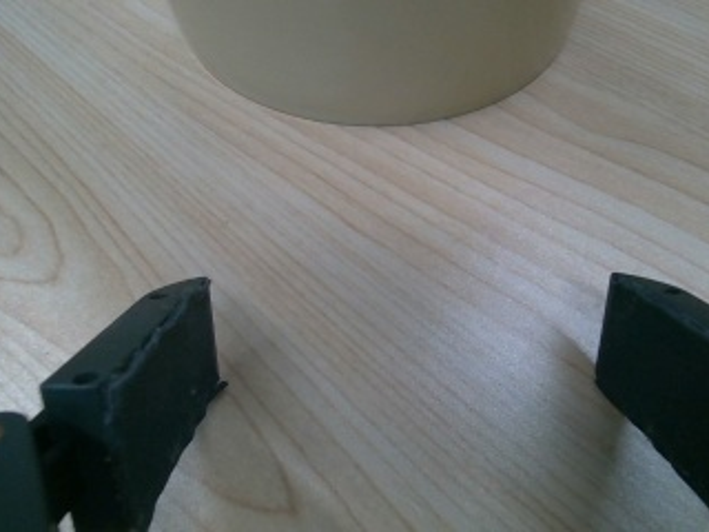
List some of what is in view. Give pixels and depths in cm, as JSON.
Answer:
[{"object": "beige container", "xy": [375, 56], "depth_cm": 11.6}]

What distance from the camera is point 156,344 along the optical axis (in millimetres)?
66

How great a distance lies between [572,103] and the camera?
139mm

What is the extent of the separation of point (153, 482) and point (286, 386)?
0.127 ft

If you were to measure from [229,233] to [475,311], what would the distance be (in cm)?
6.2

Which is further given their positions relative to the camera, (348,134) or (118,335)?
(348,134)

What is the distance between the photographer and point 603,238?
4.61 inches

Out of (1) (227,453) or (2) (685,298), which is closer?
(2) (685,298)

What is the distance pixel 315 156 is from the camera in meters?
0.131

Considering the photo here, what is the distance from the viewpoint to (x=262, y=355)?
105 mm

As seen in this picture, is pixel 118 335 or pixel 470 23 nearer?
pixel 118 335

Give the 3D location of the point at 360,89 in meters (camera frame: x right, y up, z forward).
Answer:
(0.002, 0.046, 0.125)

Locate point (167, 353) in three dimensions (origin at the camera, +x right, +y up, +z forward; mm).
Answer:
(-27, -12, 69)

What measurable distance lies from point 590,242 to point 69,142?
141 millimetres

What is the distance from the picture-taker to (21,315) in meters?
0.110

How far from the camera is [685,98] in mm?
139

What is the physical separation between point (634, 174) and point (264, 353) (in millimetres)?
106

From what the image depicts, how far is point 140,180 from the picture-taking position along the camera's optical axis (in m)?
0.128
